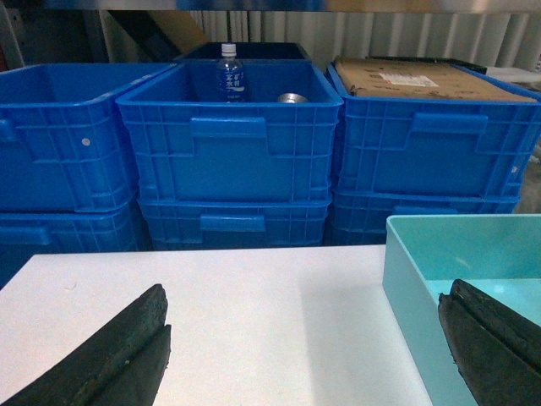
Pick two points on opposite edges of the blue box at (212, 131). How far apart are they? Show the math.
Real span ≈ 28.6 cm
Edge pixels: (130, 131), (333, 131)
Apparent span = 333 − 130 = 203 px
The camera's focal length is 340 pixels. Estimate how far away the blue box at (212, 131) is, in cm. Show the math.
Depth = focal length × real span ÷ apparent span = 340 × 28.6 ÷ 203 = 47.9 cm
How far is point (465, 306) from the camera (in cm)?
9.3
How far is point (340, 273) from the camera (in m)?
0.47
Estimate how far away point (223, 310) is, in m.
0.42
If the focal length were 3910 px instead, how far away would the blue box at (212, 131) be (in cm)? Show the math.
Depth = focal length × real span ÷ apparent span = 3910 × 28.6 ÷ 203 = 550.9 cm
